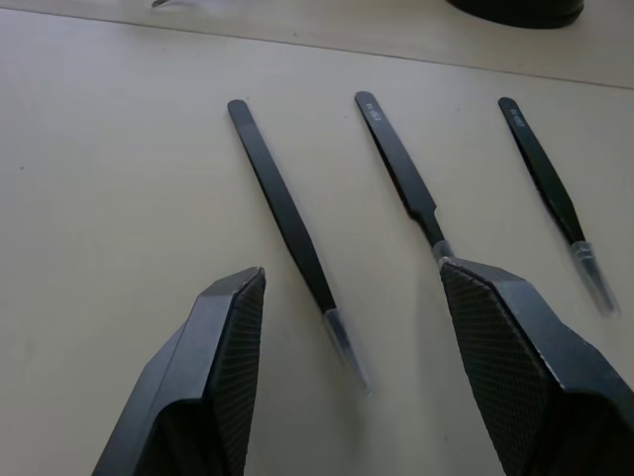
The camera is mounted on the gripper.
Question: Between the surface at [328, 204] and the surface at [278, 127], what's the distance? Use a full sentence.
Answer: Measured in 3D, the distance from the surface at [328, 204] to the surface at [278, 127] is 45 millimetres.

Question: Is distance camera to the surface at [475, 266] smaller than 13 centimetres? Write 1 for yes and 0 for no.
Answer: 1

